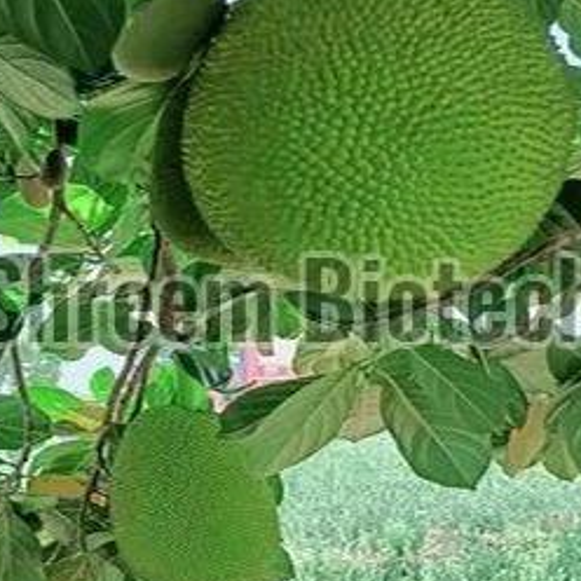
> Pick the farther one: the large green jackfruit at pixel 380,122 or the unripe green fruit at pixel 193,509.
The unripe green fruit.
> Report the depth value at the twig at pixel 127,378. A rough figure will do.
Roughly 2.4 meters.
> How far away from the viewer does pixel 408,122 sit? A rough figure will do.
Roughly 1.5 meters.
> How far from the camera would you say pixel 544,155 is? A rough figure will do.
Roughly 1.5 meters.
